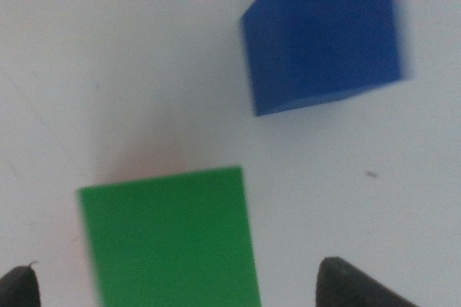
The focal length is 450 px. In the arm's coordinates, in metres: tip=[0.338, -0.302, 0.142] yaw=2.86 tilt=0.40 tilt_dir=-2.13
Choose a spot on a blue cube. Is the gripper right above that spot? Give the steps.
Blue cube: at (321, 50)
Where the gripper would land: (171, 273)
Error right in the image ≈ 0.070 m
Error up in the image ≈ 0.079 m
Image right, in the arm's axes = (cos(yaw), sin(yaw)) = (cos(2.86), sin(2.86)) = (-0.961, 0.278)
Image up, in the arm's axes = (-sin(yaw), cos(yaw)) = (-0.278, -0.961)
Move = error right · image right + error up · image up = 0.070 · (-0.961, 0.278) + 0.079 · (-0.278, -0.961) = (-0.089, -0.056) m
Target = tip + move = (0.338, -0.302) + (-0.089, -0.056) = (0.249, -0.358) m
Distance to move = √((-0.089)² + (-0.056)²) = 0.105 m
Lined up (within 0.02 m)? 0.105 ≥ 0.02, so no
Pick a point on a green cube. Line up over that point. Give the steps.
Green cube: at (171, 249)
Where the gripper would land: (171, 273)
Error right in the image ≈ 0.000 m
Error up in the image ≈ 0.007 m
Image right, in the arm's axes = (cos(yaw), sin(yaw)) = (cos(2.86), sin(2.86)) = (-0.961, 0.278)
Image up, in the arm's axes = (-sin(yaw), cos(yaw)) = (-0.278, -0.961)
Move = error right · image right + error up · image up = 0.000 · (-0.961, 0.278) + 0.007 · (-0.278, -0.961) = (-0.002, -0.007) m
Target = tip + move = (0.338, -0.302) + (-0.002, -0.007) = (0.336, -0.309) m
Distance to move = √((-0.002)² + (-0.007)²) = 0.007 m
Lined up before the move (within 0.02 m)? 0.007 < 0.02, so yes
